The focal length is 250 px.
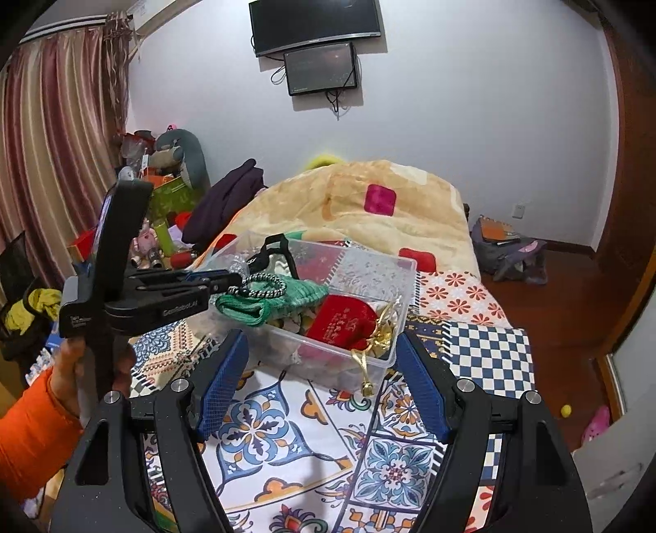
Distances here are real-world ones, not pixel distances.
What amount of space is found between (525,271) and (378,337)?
4.387ft

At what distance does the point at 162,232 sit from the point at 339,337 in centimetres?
109.8

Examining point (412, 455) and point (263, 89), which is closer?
point (412, 455)

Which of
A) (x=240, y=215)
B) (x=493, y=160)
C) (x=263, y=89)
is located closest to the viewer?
(x=240, y=215)

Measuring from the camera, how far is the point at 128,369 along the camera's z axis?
0.15 meters

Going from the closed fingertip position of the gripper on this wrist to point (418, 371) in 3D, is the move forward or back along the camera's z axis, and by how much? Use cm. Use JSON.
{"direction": "back", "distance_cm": 4.0}

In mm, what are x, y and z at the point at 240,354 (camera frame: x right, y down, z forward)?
(-35, 36, 104)

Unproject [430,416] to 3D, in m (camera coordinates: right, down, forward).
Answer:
(0.038, 0.050, 0.072)

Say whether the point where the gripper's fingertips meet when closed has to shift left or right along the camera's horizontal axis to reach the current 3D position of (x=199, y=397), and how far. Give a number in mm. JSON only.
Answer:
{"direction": "left", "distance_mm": 41}

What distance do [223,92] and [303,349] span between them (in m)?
1.79

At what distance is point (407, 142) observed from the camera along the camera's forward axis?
4.144 feet

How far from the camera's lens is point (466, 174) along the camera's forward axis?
1.26 meters

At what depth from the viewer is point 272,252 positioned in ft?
1.07

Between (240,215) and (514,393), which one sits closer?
(514,393)

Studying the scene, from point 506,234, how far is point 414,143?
0.73m

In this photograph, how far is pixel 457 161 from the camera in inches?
48.54

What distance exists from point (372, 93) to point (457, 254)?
112.8 cm

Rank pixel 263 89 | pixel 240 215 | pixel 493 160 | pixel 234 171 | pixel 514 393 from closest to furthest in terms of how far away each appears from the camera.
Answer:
pixel 514 393 → pixel 240 215 → pixel 234 171 → pixel 493 160 → pixel 263 89

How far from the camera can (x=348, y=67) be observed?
3.344ft

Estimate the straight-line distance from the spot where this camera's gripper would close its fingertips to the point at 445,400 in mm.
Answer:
73

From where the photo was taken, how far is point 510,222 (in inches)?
52.07

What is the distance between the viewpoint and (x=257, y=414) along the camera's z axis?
22.0 centimetres

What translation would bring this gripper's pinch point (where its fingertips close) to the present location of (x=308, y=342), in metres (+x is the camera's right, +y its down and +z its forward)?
(-0.011, 0.022, 0.074)

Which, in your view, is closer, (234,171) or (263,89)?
(234,171)

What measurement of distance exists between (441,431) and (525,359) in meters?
0.29

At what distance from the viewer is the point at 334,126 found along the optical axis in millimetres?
1318

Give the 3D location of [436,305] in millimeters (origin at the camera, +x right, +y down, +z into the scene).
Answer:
(198, 58, 401)
